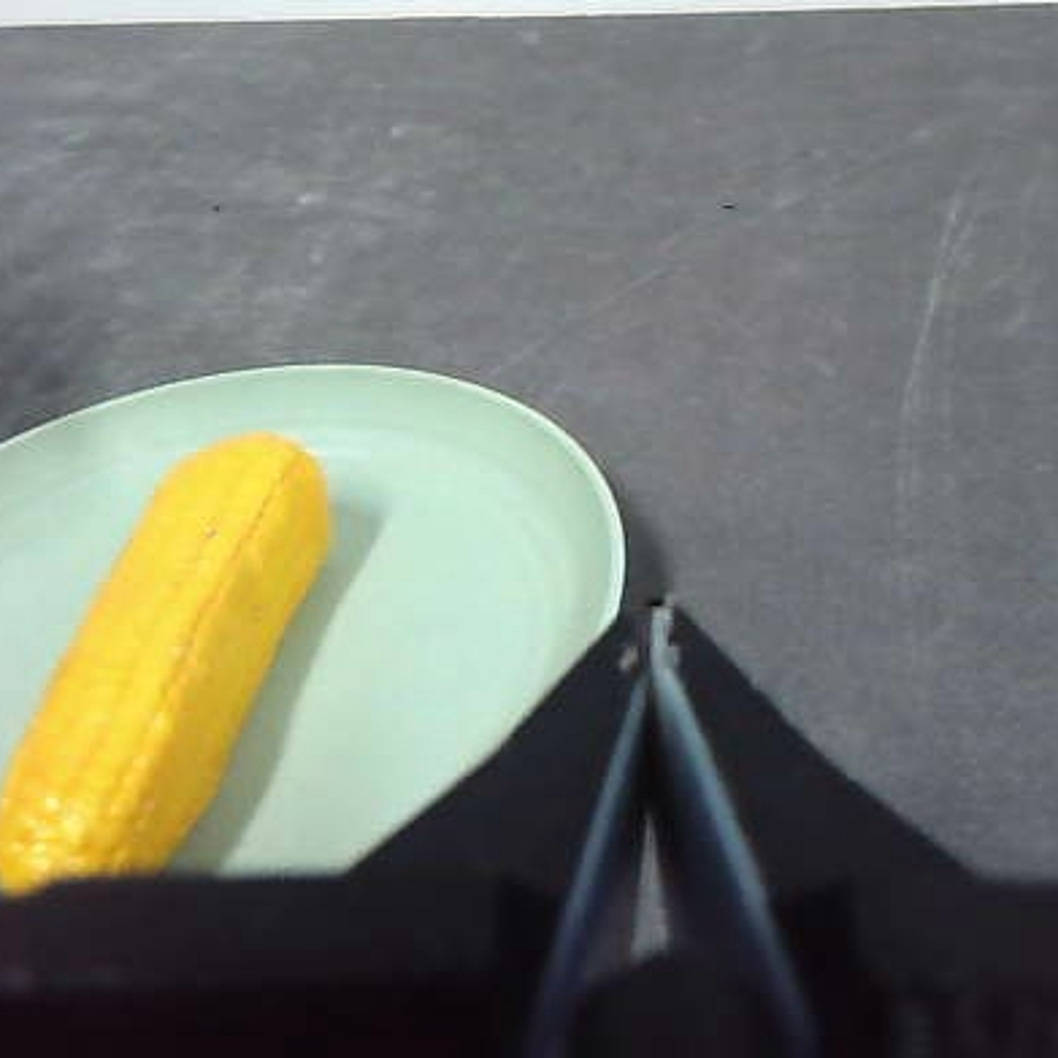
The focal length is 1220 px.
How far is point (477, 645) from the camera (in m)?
0.30
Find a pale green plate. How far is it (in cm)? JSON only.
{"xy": [472, 577], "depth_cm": 31.9}
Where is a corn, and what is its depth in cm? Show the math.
Pixel: (117, 772)
Endpoints: (79, 630), (243, 713)
Apparent span = sqrt((243 - 79)^2 + (713 - 630)^2) = 184 px
Real span: about 3.8 cm
Distance from the camera = focal length * real span / apparent span = 1220 * 3.8 / 184 = 25.2 cm
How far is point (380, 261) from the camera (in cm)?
49.0
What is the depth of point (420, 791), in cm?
26.3
